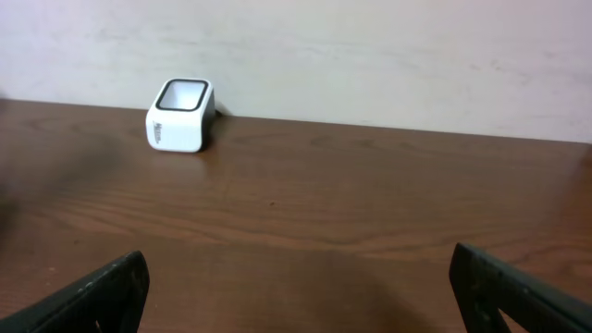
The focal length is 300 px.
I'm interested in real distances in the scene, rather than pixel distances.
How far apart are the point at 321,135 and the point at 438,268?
12.25 inches

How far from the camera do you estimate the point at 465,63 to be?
0.525 m

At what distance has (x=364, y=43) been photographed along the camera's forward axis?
0.522 metres

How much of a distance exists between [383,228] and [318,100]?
31.0 cm

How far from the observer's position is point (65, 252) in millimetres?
301

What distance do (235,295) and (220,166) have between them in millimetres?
221

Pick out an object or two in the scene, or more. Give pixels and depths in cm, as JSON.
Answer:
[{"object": "white scanner", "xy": [163, 132], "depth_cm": 46.1}]

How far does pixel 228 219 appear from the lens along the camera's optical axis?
1.159 ft

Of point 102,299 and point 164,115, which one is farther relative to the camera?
point 164,115

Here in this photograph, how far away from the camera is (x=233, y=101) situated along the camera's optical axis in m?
0.598

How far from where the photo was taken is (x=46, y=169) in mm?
419

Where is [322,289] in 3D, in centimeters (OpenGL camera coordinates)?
(2.7, -11.6, -27.8)

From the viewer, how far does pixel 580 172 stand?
1.596 ft

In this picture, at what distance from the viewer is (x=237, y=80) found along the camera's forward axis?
22.61 inches

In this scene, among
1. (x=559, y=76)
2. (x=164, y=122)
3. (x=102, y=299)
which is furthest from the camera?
(x=559, y=76)

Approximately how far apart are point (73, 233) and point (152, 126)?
191 mm

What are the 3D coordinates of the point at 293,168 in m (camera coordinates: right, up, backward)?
(0.001, -0.005, -0.453)

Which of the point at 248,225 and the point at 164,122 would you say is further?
the point at 164,122
